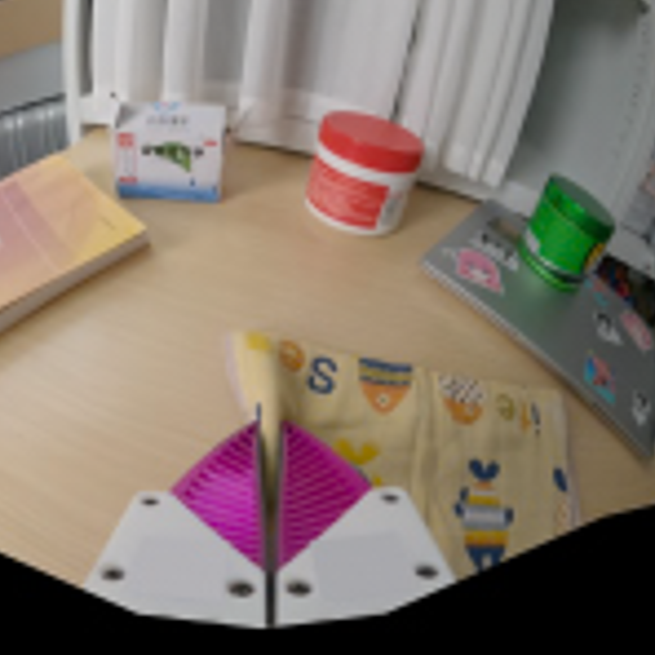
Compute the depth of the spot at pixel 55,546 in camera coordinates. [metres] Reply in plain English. The spot at pixel 55,546 is at a depth of 0.125 metres.
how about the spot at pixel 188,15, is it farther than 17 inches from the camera No
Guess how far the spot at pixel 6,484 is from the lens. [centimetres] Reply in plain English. From the viewpoint of this photo, the spot at pixel 6,484 is 13.3 centimetres away.
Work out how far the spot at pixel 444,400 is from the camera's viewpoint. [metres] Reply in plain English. The spot at pixel 444,400 sits 0.231 metres from the camera.
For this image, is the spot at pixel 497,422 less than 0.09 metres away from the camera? No
